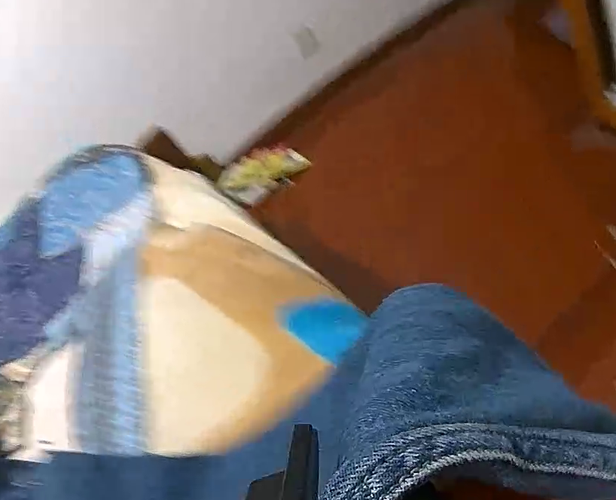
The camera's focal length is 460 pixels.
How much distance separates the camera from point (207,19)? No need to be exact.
142 cm
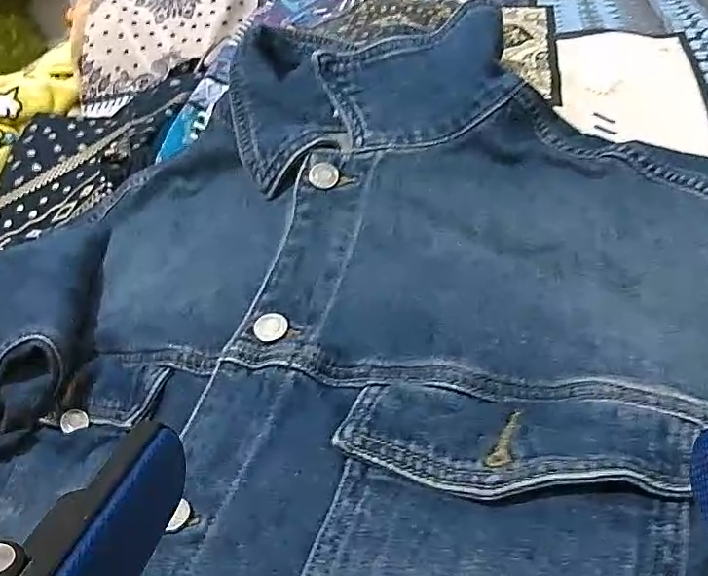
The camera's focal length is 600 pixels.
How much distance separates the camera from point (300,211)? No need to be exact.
33 cm
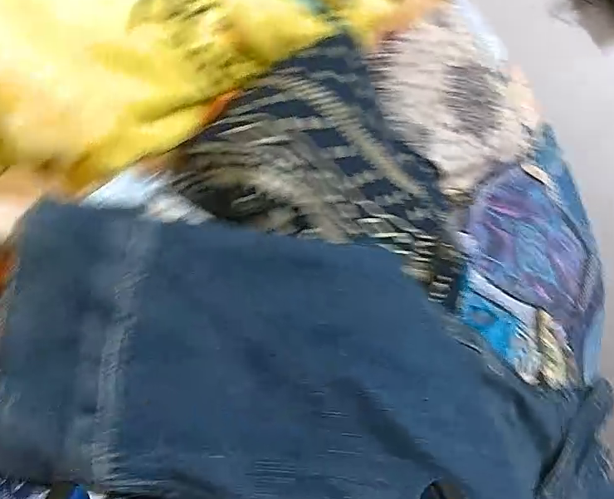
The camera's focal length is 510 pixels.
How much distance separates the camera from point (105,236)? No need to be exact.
18 cm
